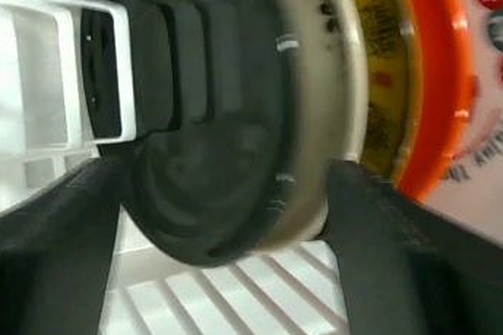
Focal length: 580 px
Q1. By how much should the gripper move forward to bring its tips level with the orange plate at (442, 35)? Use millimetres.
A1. 64 mm

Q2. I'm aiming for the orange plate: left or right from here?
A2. right

